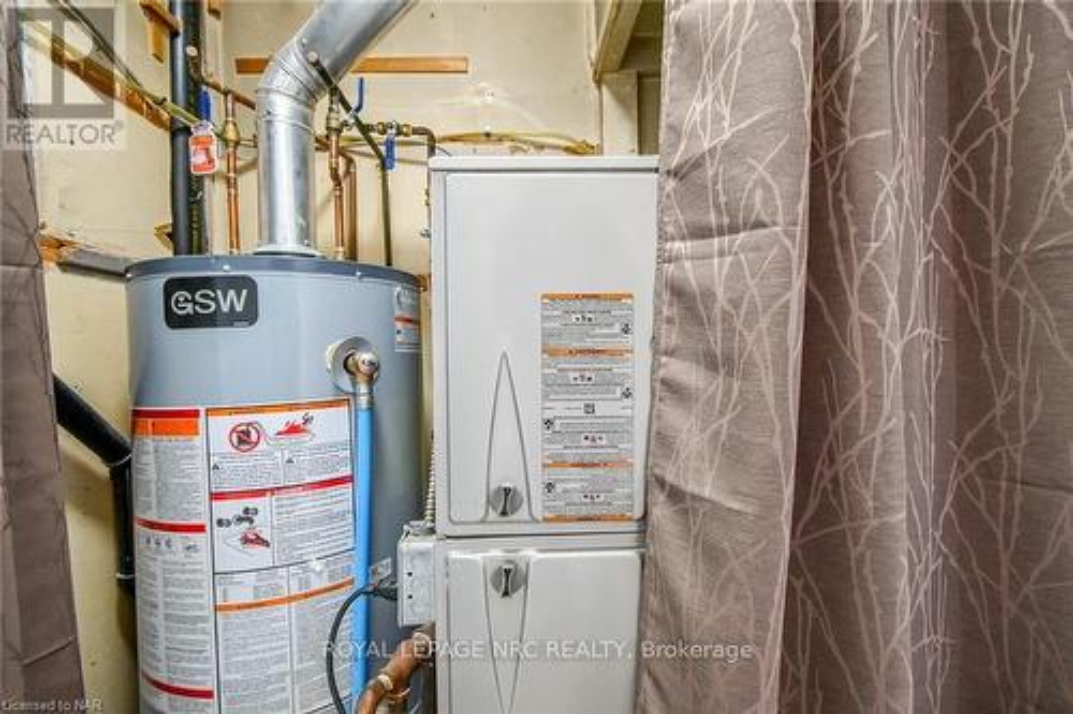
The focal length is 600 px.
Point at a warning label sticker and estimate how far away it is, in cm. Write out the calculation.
Location: (241, 552)
Edges: (224, 712), (254, 406)
Span in pixels = sqrt((254 - 224)^2 + (712 - 406)^2) = 307 px
Physical span ≈ 52.2 cm
Distance from the camera = focal length * physical span / span in pixels = 600 * 52.2 / 307 = 102.0 cm
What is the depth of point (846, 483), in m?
0.824
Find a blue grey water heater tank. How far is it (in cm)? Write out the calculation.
Location: (260, 470)
Edges: (230, 710), (286, 260)
Span in pixels = sqrt((286 - 230)^2 + (710 - 260)^2) = 453 px
Physical span ≈ 77.5 cm
Distance from the camera = focal length * physical span / span in pixels = 600 * 77.5 / 453 = 102.6 cm
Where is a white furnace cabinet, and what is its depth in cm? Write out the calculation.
Location: (544, 341)
Edges: (535, 534), (548, 161)
Span in pixels = sqrt((548 - 535)^2 + (534 - 161)^2) = 373 px
Physical span ≈ 60.0 cm
Distance from the camera = focal length * physical span / span in pixels = 600 * 60.0 / 373 = 96.5 cm
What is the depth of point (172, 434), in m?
1.010
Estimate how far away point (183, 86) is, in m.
1.543
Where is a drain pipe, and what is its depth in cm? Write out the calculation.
Location: (361, 507)
Edges: (357, 700), (365, 352)
Span in pixels = sqrt((365 - 357)^2 + (700 - 352)^2) = 348 px
Physical span ≈ 62.5 cm
Distance from the camera = focal length * physical span / span in pixels = 600 * 62.5 / 348 = 107.8 cm
